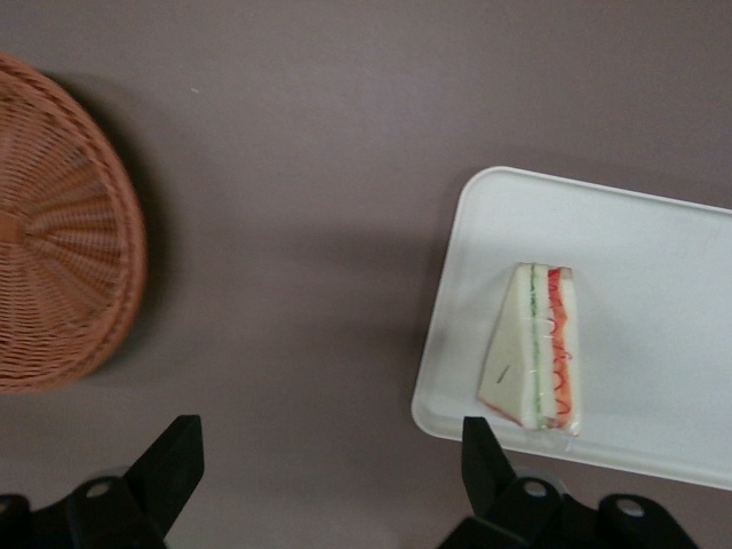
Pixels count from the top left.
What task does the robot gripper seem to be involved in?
Moving a sandwich between containers

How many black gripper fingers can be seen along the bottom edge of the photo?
There are two black gripper fingers.

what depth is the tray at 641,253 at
The depth is 15.6 inches.

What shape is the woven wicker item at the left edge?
It is round.

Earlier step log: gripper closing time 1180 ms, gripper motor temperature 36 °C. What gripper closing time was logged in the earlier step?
The logged gripper closing time was 1180 ms.

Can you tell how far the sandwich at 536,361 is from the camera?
The camera is 13.6 inches from the sandwich at 536,361.

